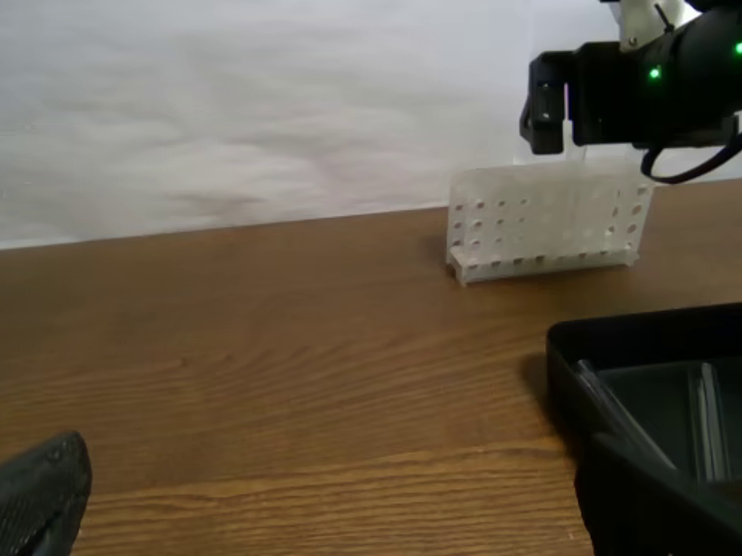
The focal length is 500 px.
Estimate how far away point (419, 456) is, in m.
0.307
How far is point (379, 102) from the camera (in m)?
0.574
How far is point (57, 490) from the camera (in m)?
0.088
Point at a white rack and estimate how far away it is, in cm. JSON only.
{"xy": [549, 229], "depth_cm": 45.8}
